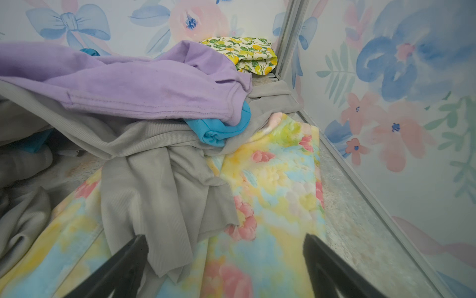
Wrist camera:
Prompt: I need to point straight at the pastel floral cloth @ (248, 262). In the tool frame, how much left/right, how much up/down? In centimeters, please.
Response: right by 2.4 cm and down by 7.6 cm

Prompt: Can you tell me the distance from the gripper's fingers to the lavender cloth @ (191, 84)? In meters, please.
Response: 0.157 m

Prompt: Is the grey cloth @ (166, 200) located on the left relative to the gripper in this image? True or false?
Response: true

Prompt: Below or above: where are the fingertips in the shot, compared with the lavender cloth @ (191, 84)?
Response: below

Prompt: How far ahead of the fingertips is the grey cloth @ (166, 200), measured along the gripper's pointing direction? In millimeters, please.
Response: 61 mm

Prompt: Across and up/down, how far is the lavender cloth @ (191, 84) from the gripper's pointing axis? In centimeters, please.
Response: left by 3.7 cm and up by 6.4 cm

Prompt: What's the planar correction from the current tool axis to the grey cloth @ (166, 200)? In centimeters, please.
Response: left by 5.5 cm and down by 2.6 cm

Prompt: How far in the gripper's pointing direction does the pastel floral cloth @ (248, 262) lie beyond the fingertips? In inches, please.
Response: 1.4 in

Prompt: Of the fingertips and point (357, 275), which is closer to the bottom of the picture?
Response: point (357, 275)

